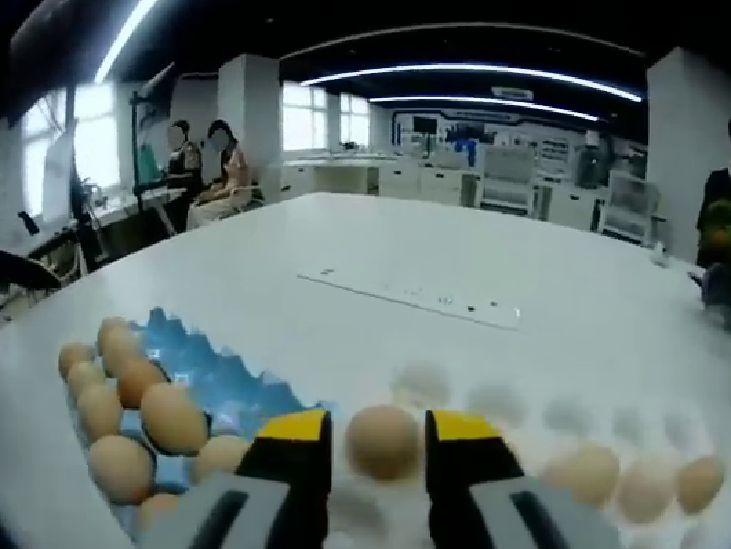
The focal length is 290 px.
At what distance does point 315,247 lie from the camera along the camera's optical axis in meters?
0.499

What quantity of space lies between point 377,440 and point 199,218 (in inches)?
86.47

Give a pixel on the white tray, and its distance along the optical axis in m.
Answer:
[486, 404], 0.185 m

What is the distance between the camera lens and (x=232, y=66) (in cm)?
312.8

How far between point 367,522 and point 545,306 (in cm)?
31.5

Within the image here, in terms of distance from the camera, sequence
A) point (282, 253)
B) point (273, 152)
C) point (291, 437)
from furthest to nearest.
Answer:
point (273, 152)
point (282, 253)
point (291, 437)

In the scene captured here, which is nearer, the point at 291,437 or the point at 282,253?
the point at 291,437

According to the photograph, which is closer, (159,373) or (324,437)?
(324,437)

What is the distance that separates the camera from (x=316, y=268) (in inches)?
16.42

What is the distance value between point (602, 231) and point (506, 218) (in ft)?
5.807

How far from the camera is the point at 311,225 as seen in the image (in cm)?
63.6

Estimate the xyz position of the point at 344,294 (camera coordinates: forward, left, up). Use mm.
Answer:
(347, 26, -24)

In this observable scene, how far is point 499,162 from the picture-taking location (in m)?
1.989

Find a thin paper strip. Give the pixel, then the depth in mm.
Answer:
(410, 298), 333 mm

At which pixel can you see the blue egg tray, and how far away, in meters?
(226, 380), 0.183 meters

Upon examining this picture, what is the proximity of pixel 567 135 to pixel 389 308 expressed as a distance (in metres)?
6.616

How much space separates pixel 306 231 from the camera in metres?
0.594

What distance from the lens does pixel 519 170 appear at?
6.351ft

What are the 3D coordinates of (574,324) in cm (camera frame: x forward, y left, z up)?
(26.7, -24.0, -5.8)

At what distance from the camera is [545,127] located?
4.675 m
